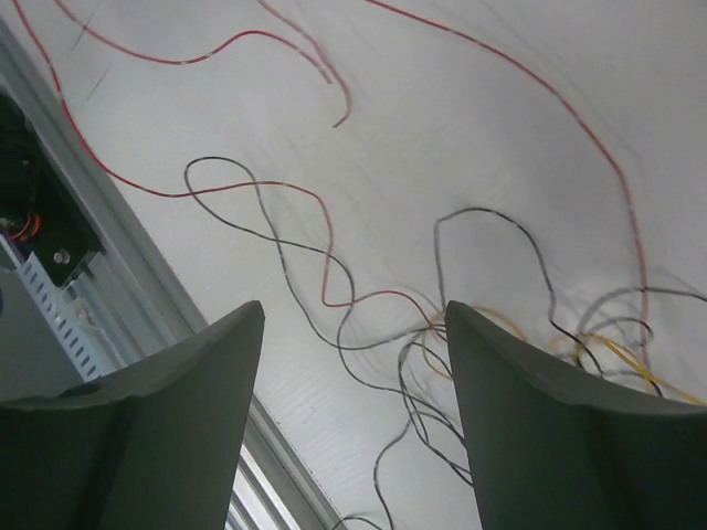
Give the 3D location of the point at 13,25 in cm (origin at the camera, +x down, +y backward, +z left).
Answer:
(-20.9, -37.0, 30.0)

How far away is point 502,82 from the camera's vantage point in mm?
240

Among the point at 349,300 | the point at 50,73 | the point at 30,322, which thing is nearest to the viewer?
the point at 349,300

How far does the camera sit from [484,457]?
108mm

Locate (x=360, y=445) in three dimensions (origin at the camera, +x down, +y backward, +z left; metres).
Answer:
(0.127, -0.304, -0.001)

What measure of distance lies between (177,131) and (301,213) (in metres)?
0.121

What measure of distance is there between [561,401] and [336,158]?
235 millimetres

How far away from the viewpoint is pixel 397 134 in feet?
0.869

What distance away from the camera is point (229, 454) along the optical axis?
0.113 metres

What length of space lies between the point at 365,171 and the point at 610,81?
0.141m

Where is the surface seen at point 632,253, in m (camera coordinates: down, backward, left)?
(-0.007, -0.228, -0.146)

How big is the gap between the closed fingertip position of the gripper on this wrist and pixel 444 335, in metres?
0.137

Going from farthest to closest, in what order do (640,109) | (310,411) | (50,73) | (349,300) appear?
(50,73) → (310,411) → (349,300) → (640,109)

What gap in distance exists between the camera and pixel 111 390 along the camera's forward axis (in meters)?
0.075

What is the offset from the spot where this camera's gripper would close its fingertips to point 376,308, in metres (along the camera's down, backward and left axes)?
(0.010, -0.136, -0.013)

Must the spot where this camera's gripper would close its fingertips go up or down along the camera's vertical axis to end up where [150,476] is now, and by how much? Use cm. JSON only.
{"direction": "down", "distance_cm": 1.7}

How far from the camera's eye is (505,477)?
93 millimetres

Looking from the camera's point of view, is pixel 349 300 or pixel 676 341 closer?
pixel 676 341

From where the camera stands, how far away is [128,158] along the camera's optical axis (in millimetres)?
346

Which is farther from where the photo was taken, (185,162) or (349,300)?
(185,162)

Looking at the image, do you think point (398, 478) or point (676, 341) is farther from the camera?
point (398, 478)

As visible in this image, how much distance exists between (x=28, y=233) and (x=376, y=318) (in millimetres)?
340

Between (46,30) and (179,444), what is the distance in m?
0.427

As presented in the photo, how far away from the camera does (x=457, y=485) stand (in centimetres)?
28.2

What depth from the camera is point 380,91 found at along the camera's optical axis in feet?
0.868

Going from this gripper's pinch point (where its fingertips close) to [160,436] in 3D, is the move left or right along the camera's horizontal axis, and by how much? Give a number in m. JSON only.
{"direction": "left", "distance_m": 0.033}

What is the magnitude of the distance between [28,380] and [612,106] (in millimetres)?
569
